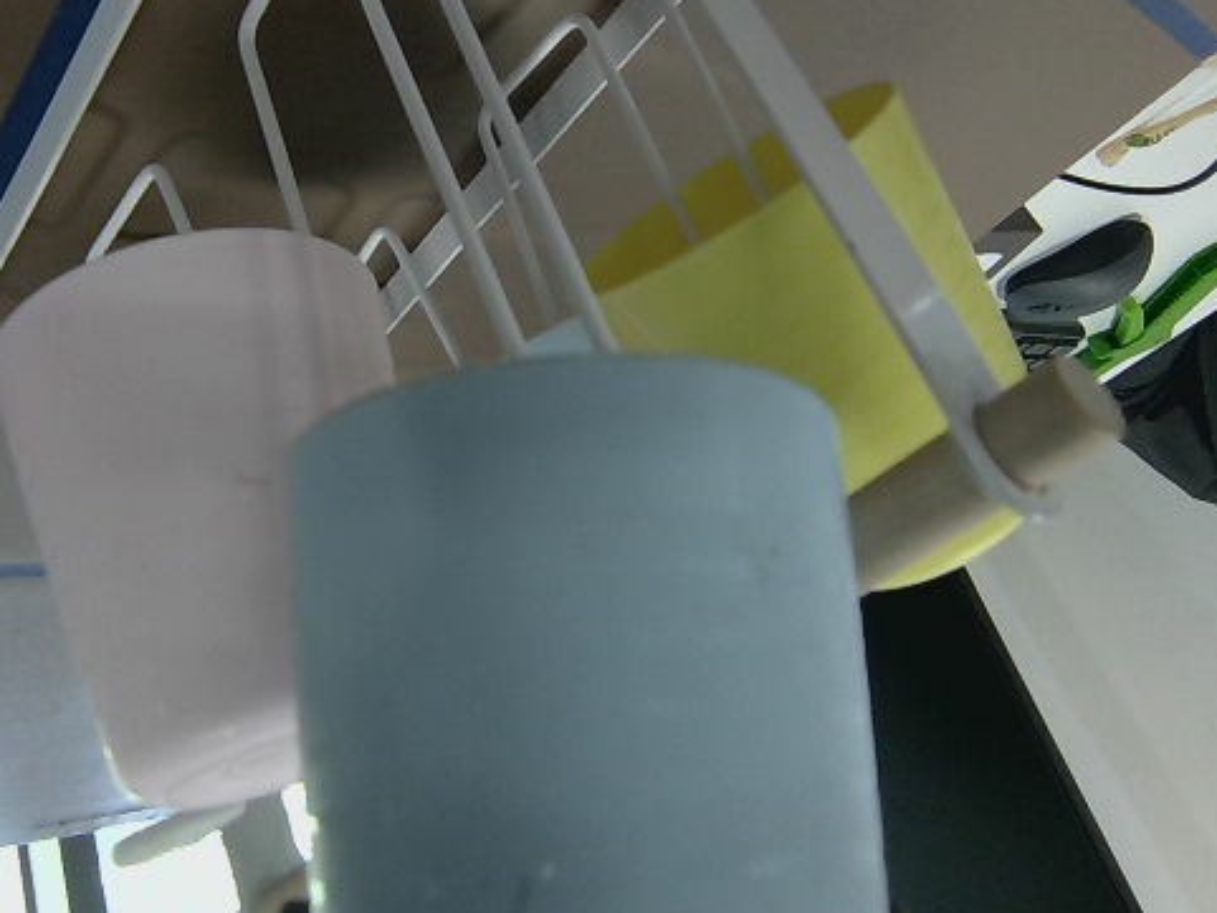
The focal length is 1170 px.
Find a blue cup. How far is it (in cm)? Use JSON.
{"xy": [583, 686], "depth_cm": 10.4}
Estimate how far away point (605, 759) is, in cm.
10.2
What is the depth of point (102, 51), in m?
0.253
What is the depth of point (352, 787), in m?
0.112
